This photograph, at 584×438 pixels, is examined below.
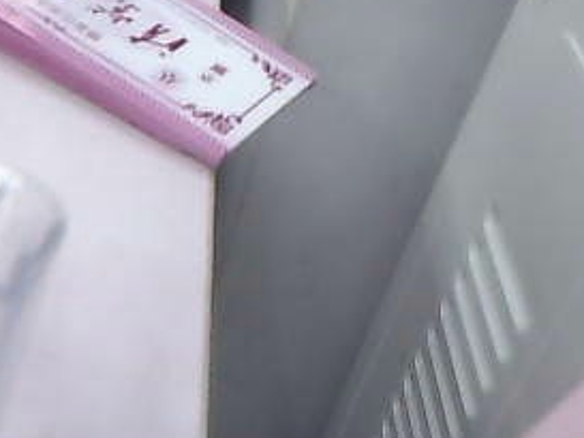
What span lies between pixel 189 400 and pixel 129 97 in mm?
97

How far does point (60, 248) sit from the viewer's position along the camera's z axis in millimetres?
237

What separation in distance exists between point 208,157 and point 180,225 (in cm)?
2.6

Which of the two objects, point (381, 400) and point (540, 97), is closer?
point (540, 97)

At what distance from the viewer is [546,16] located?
0.970ft

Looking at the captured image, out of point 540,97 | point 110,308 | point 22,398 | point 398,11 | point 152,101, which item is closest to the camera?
point 22,398

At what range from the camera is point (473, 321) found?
331 millimetres

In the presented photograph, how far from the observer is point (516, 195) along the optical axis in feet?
1.00

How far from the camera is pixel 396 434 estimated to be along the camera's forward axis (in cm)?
39.2

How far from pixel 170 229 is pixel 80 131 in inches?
1.70

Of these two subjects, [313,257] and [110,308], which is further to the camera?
[313,257]

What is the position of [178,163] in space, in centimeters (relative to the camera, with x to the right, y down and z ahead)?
(-3.1, -1.5, 26.9)

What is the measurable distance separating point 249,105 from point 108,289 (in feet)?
0.26

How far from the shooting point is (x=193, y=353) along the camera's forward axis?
0.22 m

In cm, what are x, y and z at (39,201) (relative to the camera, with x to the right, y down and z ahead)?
(-6.3, -0.4, 24.6)

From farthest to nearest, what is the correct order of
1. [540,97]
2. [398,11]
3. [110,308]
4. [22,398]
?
1. [398,11]
2. [540,97]
3. [110,308]
4. [22,398]

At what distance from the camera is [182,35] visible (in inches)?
11.83

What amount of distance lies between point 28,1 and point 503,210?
0.534 ft

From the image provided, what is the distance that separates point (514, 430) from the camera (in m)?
0.29

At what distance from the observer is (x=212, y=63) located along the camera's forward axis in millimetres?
295

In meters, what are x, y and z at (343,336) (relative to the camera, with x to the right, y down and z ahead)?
(0.025, 0.057, 0.477)

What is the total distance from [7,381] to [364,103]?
8.45 inches

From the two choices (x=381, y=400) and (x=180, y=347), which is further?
(x=381, y=400)
